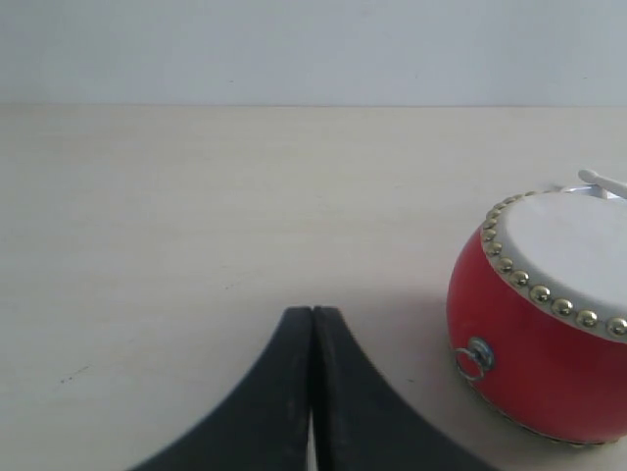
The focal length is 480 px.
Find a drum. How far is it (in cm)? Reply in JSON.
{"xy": [536, 303], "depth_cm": 23.9}
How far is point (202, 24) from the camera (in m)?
0.591
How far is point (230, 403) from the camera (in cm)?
7.5
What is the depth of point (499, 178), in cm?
53.4
